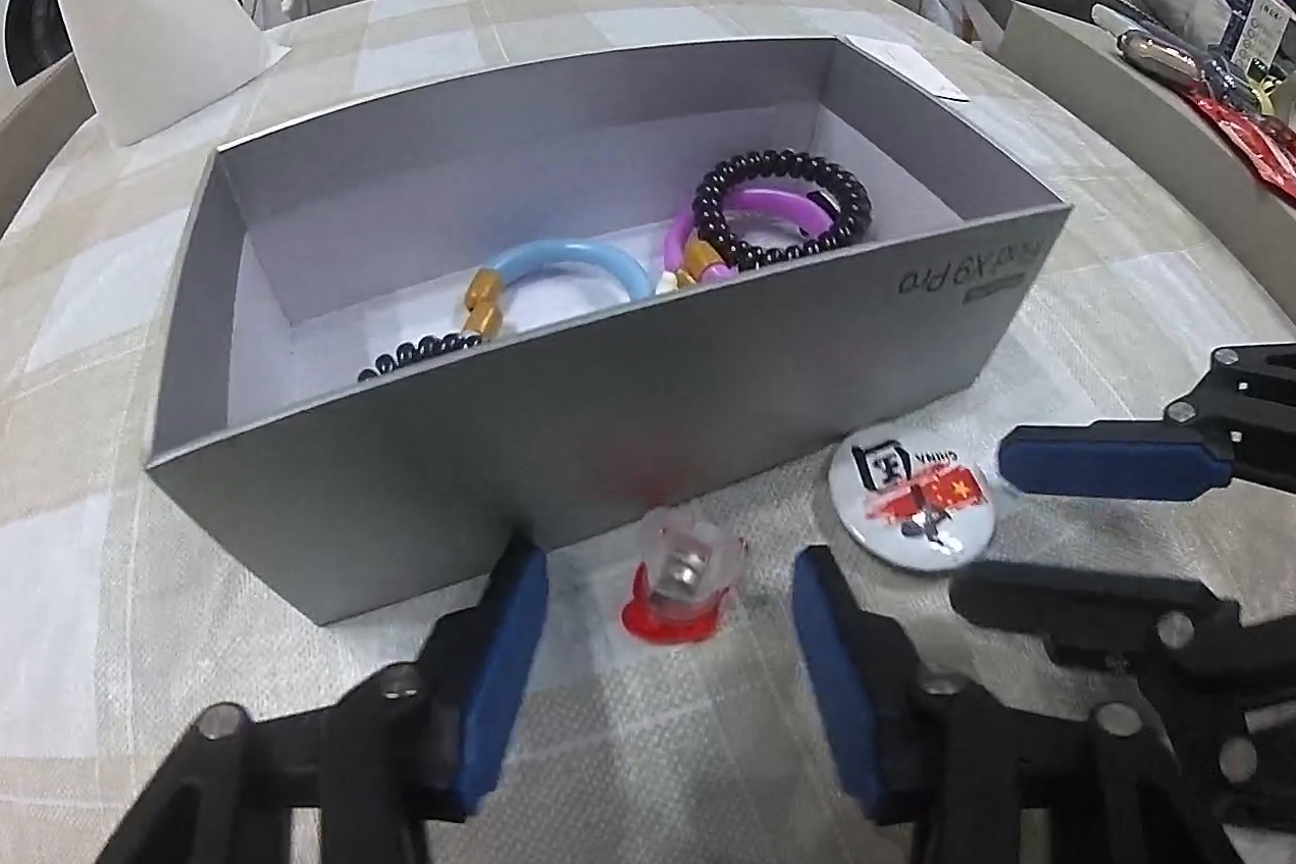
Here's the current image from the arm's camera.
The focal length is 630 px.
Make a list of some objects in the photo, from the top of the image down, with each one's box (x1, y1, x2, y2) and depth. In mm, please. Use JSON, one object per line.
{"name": "gray cardboard box", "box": [148, 38, 1069, 622], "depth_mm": 141}
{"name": "black bead bracelet", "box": [692, 150, 872, 270], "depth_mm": 168}
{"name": "purple bracelet", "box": [664, 187, 835, 281], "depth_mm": 178}
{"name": "blue bracelet", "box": [463, 240, 654, 338], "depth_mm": 161}
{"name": "round white badge", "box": [829, 423, 996, 572], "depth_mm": 129}
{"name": "clear red push pin", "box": [621, 507, 747, 645], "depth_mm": 114}

